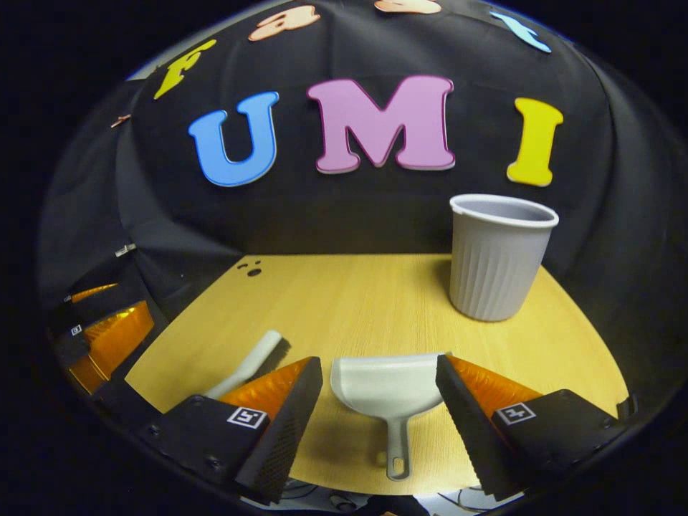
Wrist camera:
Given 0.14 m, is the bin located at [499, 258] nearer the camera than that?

nope

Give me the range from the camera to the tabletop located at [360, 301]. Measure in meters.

0.584 m

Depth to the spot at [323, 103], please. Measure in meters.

0.431 m

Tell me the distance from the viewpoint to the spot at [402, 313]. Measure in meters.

0.514 m

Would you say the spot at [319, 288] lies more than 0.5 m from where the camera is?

yep

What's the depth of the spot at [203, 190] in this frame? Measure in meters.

0.638 m

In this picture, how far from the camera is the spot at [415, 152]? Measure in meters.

0.477 m

